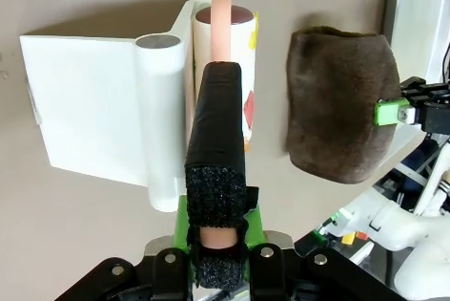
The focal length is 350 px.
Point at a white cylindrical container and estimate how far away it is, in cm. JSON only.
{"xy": [159, 53], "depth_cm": 16.0}
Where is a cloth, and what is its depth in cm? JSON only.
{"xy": [341, 72], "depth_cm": 31.6}
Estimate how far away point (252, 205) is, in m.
0.127
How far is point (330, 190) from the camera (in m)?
0.540
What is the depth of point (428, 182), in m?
1.640
